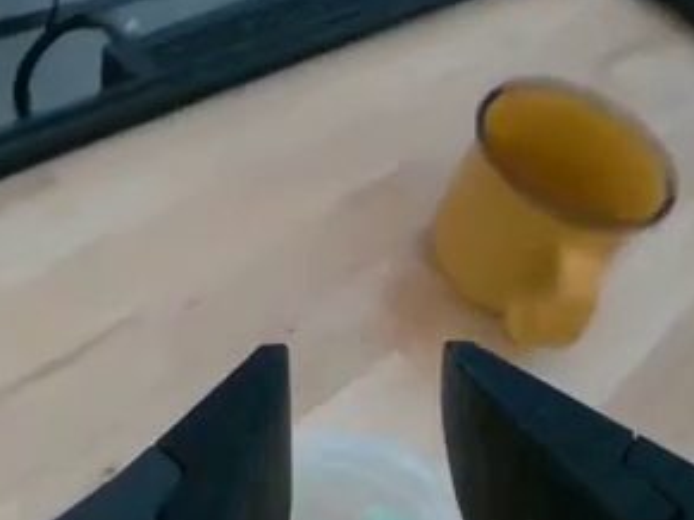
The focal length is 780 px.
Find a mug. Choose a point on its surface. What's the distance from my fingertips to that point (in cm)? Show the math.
Where the fingertips would meet: at (361, 367), depth ≈ 11.0 cm
Mug: at (573, 161), depth ≈ 46.5 cm
Forward = object depth - fingertip depth = 46.5 - 11.0 = 35.5 cm
Right of the fingertips ≈ 16.1 cm
Down from the fingertips ≈ -6.2 cm
Total distance = √(forward² + right² + down²) = √(35.5² + 16.1² + (-6.2)²) = 39.5 cm
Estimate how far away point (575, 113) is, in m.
0.450
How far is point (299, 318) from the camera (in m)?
0.417
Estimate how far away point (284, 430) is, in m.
0.088
